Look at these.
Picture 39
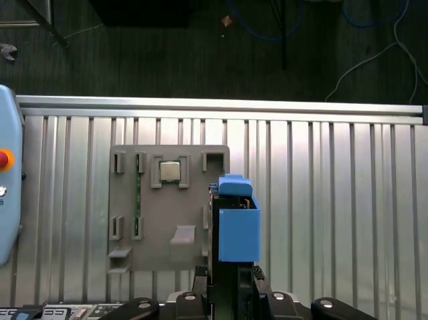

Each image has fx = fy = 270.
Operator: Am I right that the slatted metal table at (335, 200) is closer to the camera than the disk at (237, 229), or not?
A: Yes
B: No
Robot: B
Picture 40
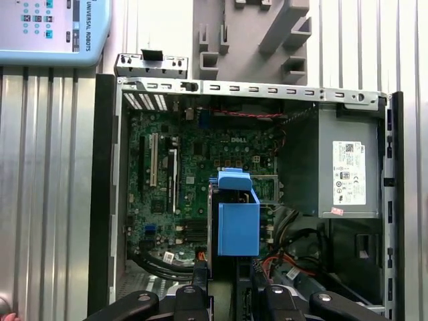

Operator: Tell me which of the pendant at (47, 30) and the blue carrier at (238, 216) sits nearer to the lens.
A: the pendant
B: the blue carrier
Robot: B
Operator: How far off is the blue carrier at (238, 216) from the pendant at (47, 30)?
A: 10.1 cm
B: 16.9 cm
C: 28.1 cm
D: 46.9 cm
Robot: D
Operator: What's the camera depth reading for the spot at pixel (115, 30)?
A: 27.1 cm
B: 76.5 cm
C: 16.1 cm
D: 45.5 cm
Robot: D
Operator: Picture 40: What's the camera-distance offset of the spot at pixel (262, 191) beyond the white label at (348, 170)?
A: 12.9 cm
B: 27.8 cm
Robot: A
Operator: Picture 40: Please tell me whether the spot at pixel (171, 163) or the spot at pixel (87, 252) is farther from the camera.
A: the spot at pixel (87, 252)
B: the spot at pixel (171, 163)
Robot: A
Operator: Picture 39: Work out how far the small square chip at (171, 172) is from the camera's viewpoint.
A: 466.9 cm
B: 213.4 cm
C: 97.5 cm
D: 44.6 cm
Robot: D
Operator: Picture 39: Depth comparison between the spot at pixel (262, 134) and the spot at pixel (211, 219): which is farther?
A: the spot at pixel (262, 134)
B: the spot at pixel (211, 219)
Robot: A
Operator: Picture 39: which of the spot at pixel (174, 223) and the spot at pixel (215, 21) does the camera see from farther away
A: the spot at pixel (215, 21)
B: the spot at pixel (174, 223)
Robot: A
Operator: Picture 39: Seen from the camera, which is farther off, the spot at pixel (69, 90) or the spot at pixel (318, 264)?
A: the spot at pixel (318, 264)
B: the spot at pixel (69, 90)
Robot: B
